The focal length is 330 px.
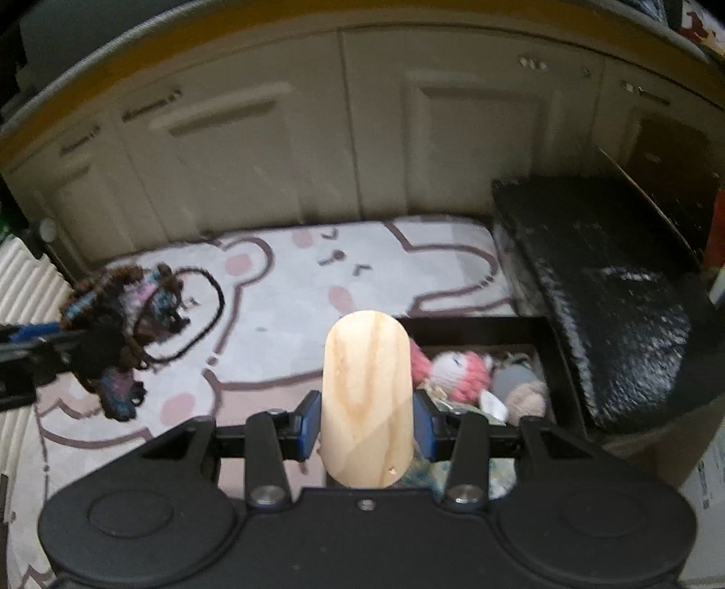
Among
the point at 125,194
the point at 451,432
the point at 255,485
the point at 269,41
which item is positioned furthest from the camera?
the point at 125,194

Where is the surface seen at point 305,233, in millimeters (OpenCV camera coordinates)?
(-95, -122, 484)

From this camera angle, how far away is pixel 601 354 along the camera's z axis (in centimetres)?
24.5

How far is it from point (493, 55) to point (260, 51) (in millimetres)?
275

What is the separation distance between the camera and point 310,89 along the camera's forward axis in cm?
33.9

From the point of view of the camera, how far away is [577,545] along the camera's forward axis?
0.121 ft

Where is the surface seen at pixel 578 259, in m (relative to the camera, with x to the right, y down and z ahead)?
(0.224, -0.060, 0.309)

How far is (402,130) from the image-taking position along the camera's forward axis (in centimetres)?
38.6

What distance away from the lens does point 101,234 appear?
48.3 centimetres

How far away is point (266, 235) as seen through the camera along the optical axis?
49.1 centimetres

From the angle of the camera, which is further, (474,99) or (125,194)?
(125,194)

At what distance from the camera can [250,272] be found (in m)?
0.444

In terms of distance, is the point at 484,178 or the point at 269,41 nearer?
the point at 269,41

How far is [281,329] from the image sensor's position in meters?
0.379

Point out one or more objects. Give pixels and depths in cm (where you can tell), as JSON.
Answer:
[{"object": "rounded wooden block", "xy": [367, 394], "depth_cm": 11.5}, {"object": "black padded bench", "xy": [603, 281], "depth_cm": 28.6}, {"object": "black box", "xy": [476, 324], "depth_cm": 30.3}, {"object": "white ribbed suitcase", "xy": [23, 290]}]

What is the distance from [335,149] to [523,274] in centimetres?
28.5

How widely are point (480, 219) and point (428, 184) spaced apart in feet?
0.322

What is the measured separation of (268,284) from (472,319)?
26.4 centimetres
